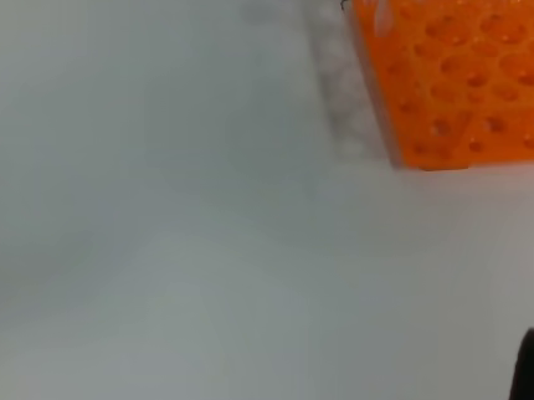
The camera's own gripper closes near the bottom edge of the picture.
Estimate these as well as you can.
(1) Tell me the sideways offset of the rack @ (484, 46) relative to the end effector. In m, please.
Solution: right 0.182m
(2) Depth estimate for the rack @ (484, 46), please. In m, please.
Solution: 0.495m
